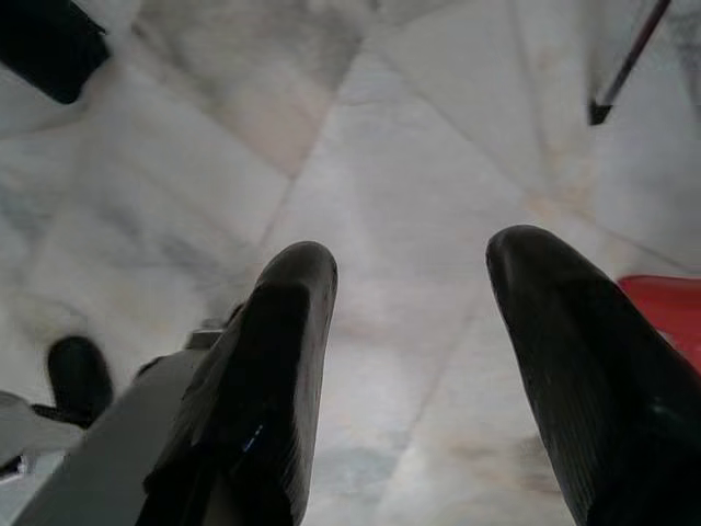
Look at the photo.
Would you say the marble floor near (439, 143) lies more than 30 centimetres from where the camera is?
Yes
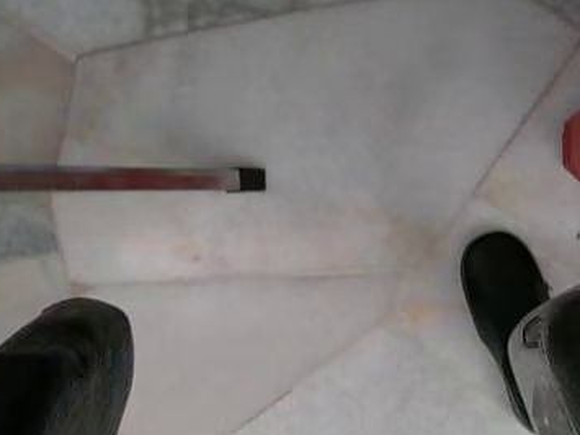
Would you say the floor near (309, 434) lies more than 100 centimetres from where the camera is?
No
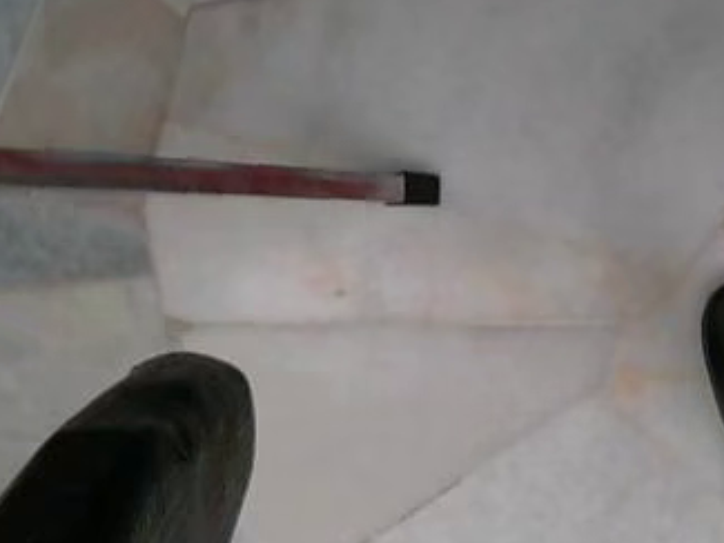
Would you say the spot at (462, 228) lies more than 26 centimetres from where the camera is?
Yes
